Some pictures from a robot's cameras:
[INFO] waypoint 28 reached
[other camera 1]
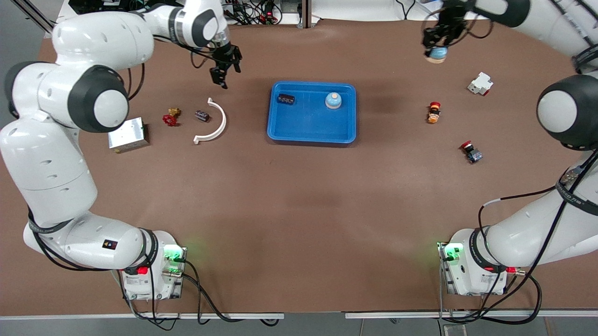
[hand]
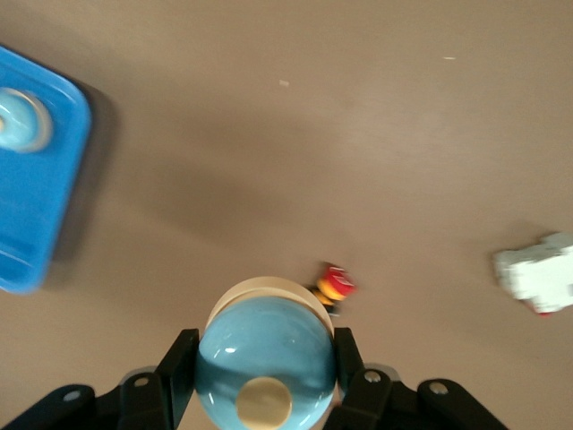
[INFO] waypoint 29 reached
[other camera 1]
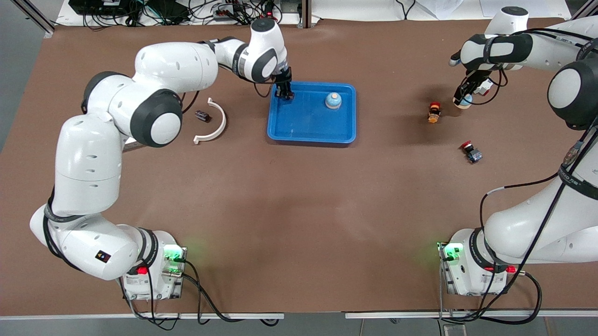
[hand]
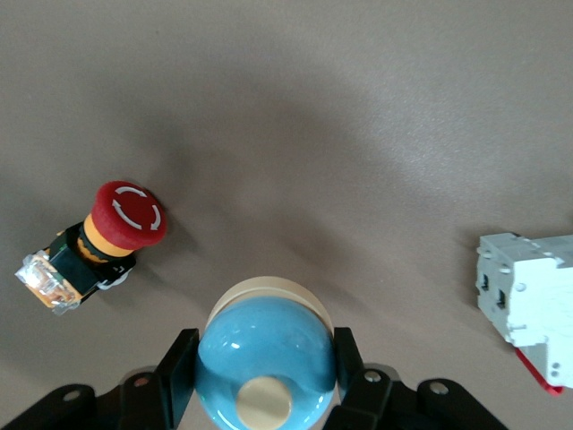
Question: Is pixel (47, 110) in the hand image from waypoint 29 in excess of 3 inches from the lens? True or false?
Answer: true

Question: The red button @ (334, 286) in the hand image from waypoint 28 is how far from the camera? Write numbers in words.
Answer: fifteen inches

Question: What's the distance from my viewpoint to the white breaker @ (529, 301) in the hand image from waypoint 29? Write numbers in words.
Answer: six inches

